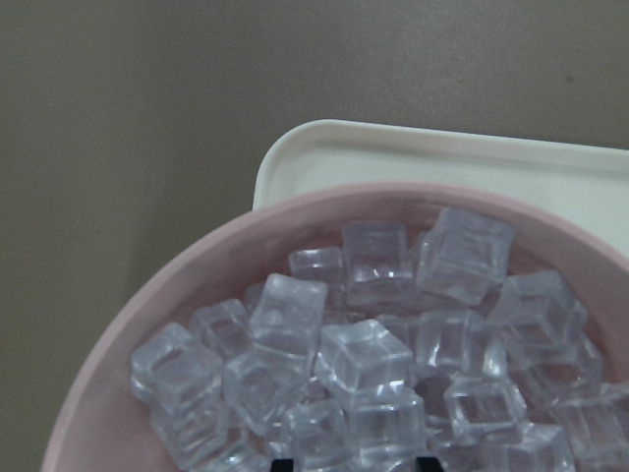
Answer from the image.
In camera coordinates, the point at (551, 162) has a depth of 0.230 metres.
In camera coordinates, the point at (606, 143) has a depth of 0.233 metres.
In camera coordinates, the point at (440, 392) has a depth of 0.159 metres.
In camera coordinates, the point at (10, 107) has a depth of 0.248 metres.
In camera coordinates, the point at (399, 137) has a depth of 0.231 metres.
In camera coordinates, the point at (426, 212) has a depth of 0.143 metres.
